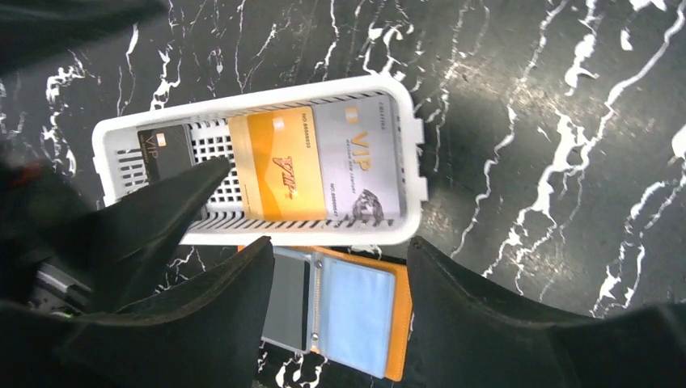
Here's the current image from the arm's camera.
- What is the lateral distance, with direction, from the gripper tips to the basket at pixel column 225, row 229?
- left: 0.092 m
- Determine if the end effector, advanced 0.05 m along its pointing direction, would still be short of the basket.
- yes
